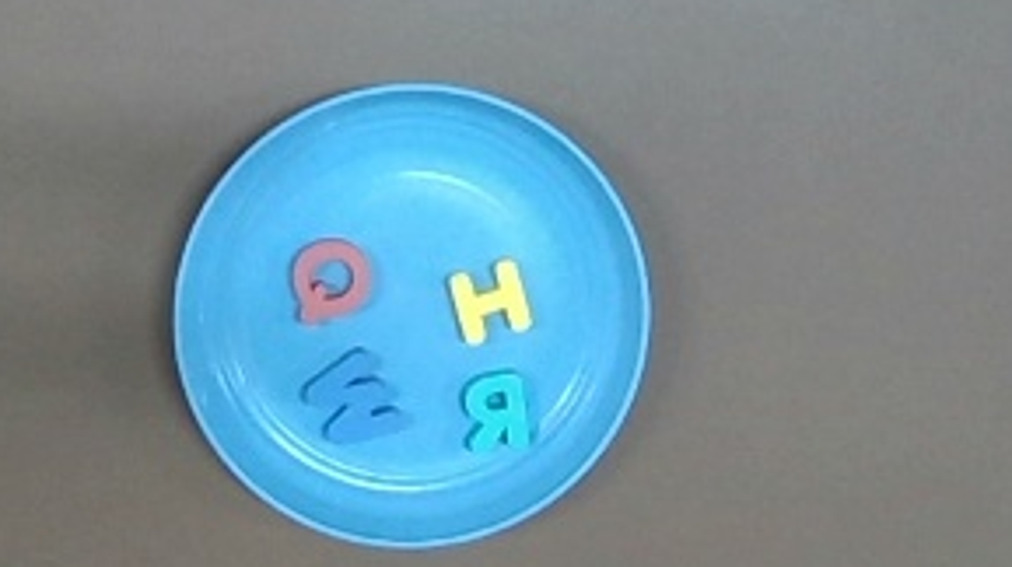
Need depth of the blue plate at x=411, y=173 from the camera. 56.9 cm.
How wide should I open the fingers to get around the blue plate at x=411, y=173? 19.8 cm.
